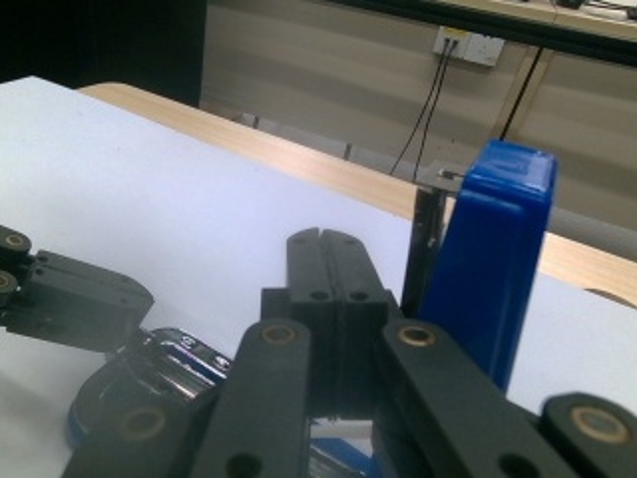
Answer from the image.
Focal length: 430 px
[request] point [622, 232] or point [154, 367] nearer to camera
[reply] point [154, 367]
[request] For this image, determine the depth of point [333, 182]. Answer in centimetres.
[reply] approx. 38.1 centimeters
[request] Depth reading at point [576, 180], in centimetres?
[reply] approx. 128.6 centimeters
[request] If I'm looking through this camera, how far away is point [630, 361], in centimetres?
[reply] approx. 23.3 centimeters
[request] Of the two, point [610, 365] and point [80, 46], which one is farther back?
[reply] point [80, 46]
